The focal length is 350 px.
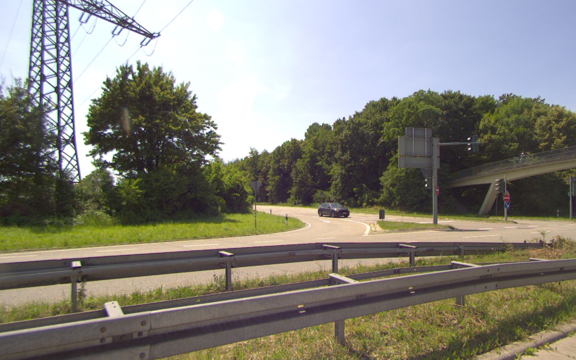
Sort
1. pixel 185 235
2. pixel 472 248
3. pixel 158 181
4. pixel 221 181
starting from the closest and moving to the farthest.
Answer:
pixel 472 248 < pixel 185 235 < pixel 158 181 < pixel 221 181

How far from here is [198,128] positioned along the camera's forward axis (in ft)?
102

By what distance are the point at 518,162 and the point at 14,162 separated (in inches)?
1910

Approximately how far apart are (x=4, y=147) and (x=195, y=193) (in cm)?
1092

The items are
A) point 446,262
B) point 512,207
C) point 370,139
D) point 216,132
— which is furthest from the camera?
point 370,139

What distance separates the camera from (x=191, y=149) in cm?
2560

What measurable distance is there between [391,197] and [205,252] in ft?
164

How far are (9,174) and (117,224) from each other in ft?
25.2

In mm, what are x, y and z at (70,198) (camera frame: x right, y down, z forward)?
(-12950, 1047, 20442)

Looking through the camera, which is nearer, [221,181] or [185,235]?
[185,235]

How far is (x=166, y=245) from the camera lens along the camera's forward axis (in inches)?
482

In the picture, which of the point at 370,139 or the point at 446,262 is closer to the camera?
the point at 446,262

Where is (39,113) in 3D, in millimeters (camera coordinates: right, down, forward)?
(-14481, -3708, 20142)

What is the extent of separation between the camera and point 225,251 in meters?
10.6

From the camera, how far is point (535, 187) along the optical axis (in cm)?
4732

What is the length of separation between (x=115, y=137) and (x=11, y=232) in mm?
14957

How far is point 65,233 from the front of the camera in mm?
14812

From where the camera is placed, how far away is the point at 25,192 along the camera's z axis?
840 inches

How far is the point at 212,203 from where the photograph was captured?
94.5 feet

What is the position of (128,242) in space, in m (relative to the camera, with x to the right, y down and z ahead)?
(-6.21, 2.35, 13.34)

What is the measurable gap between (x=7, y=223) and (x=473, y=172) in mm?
51040

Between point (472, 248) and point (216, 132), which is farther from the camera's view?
point (216, 132)

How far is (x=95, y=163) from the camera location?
28435 mm
